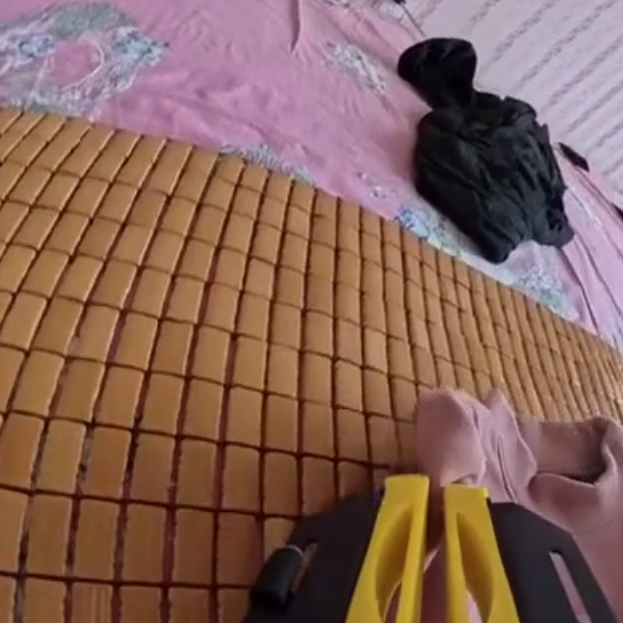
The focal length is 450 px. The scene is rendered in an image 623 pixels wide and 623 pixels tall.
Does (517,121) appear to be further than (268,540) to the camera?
Yes

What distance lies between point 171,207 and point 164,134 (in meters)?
0.12

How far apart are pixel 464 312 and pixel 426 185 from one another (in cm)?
22.0

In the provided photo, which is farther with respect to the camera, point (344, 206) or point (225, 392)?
point (344, 206)

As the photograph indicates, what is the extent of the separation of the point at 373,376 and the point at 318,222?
177mm

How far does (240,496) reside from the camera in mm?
253

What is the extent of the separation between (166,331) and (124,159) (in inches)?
7.77

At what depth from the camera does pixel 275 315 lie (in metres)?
0.36

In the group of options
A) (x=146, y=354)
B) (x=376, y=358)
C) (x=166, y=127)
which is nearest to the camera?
(x=146, y=354)

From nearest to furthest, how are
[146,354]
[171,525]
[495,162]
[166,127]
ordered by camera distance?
[171,525]
[146,354]
[166,127]
[495,162]

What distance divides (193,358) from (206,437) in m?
0.06

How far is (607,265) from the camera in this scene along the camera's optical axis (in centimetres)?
90.7

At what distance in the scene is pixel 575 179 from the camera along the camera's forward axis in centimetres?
122.5

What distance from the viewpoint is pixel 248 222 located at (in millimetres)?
417

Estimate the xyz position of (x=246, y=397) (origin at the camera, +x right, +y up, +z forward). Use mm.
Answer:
(-44, -54, 301)

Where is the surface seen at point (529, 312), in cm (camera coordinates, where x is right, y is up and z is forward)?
(28.4, 1.1, 56.6)

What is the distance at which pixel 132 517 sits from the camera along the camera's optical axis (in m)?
0.22

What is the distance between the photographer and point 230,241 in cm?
39.3

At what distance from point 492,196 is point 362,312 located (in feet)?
1.07

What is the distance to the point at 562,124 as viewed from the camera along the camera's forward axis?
5.137 ft

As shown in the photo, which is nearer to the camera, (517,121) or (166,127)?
(166,127)

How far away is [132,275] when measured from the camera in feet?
1.09

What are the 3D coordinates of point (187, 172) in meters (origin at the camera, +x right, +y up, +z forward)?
(-0.117, 0.131, 0.429)
